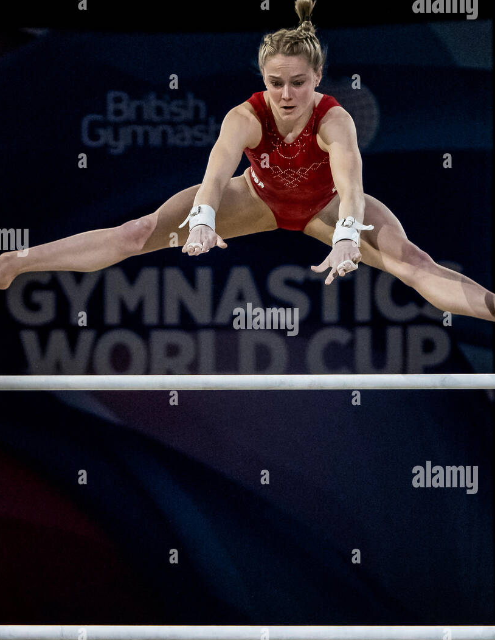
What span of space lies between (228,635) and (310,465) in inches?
42.7

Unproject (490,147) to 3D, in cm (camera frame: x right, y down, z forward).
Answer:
(89, -63, 599)

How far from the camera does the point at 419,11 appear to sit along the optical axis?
5994mm

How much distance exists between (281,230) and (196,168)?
392mm

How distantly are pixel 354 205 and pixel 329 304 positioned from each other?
74 centimetres

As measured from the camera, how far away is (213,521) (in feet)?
19.8

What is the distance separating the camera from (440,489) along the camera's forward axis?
5959 mm

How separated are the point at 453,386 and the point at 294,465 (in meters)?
1.14

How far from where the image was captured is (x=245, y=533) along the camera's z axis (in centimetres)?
601

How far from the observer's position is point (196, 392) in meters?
6.10

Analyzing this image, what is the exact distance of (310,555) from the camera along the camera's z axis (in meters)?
6.00

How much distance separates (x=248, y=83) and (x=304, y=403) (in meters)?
1.19

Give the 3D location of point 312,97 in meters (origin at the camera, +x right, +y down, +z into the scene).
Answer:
(0.22, -0.77, 5.71)

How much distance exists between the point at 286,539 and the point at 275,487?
0.64 ft

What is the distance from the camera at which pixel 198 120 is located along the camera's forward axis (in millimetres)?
6074

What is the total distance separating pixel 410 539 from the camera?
595 cm

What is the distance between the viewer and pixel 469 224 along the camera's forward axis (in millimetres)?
5967

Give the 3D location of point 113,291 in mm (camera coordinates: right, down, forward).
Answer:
(-497, -107, 6098)
